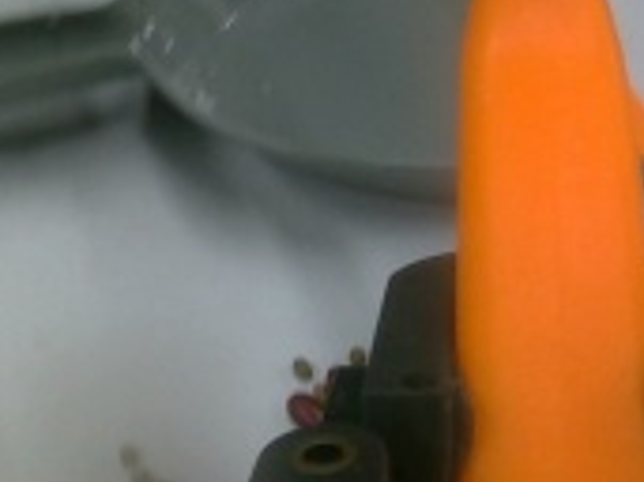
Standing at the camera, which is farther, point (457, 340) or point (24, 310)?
point (24, 310)

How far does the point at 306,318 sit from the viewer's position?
22.4 centimetres

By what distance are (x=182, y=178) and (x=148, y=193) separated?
0.036ft

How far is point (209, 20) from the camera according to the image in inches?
11.76

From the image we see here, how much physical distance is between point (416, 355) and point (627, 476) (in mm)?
24

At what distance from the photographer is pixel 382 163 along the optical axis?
218 mm

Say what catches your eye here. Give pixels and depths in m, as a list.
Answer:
- dustpan (314, 9): 0.312 m

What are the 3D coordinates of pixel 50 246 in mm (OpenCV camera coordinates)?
(-76, 2, 253)

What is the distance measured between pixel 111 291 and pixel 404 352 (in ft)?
0.56

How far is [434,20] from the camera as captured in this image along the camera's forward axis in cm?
30.1

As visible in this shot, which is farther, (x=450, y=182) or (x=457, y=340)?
(x=450, y=182)

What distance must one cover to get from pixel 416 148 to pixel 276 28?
0.08m

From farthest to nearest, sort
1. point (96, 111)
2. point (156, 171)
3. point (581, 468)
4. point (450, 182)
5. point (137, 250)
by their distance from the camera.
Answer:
point (96, 111) → point (156, 171) → point (137, 250) → point (450, 182) → point (581, 468)

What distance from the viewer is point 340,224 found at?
24.5 cm

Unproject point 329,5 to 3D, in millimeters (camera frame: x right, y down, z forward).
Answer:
(4, -88, 314)

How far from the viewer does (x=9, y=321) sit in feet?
0.78

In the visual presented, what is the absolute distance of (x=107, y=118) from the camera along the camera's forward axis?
11.30 inches

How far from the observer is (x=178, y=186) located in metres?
0.26
